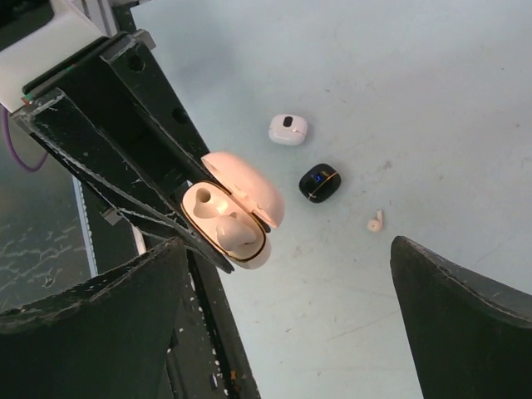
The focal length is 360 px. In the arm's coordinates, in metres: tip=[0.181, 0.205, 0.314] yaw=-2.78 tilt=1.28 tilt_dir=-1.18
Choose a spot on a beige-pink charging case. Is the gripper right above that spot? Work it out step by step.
Beige-pink charging case: at (250, 201)
Going straight down, the gripper lands at: (319, 312)
Gap right in the picture ≈ -0.017 m
Gap up in the picture ≈ 0.022 m
Picture right, in the arm's axes = (cos(yaw), sin(yaw)) = (cos(-2.78), sin(-2.78)) = (-0.935, -0.354)
Picture up, in the arm's axes = (-sin(yaw), cos(yaw)) = (0.354, -0.935)
Move = gap right × picture right + gap up × picture up = -0.017 × (-0.935, -0.354) + 0.022 × (0.354, -0.935) = (0.024, -0.015) m
Target = tip + move = (0.181, 0.205) + (0.024, -0.015) = (0.205, 0.190) m
Distance to move = √(0.024² + (-0.015)²) = 0.028 m
Lined up (within 0.02 m)? 0.028 ≥ 0.02, so no
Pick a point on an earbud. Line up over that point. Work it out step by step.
Earbud: at (235, 234)
Going straight down, the gripper lands at: (319, 312)
Gap right in the picture ≈ -0.026 m
Gap up in the picture ≈ 0.008 m
Picture right, in the arm's axes = (cos(yaw), sin(yaw)) = (cos(-2.78), sin(-2.78)) = (-0.935, -0.354)
Picture up, in the arm's axes = (-sin(yaw), cos(yaw)) = (0.354, -0.935)
Move = gap right × picture right + gap up × picture up = -0.026 × (-0.935, -0.354) + 0.008 × (0.354, -0.935) = (0.027, 0.002) m
Target = tip + move = (0.181, 0.205) + (0.027, 0.002) = (0.208, 0.207) m
Distance to move = √(0.027² + 0.002²) = 0.027 m
Lined up before the move (within 0.02 m)? 0.027 ≥ 0.02, so no
